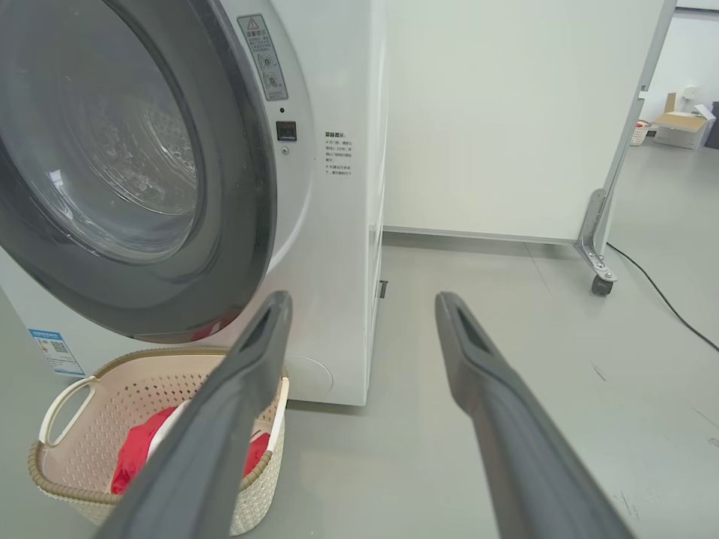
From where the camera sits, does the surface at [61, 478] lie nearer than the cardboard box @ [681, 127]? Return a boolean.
True

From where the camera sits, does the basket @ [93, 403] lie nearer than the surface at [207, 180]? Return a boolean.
False

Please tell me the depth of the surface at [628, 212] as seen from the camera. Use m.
1.351 m.

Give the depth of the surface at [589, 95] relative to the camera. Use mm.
801 mm.

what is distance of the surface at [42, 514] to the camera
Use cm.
44.0 cm.

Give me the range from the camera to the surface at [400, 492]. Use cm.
48.8 cm.

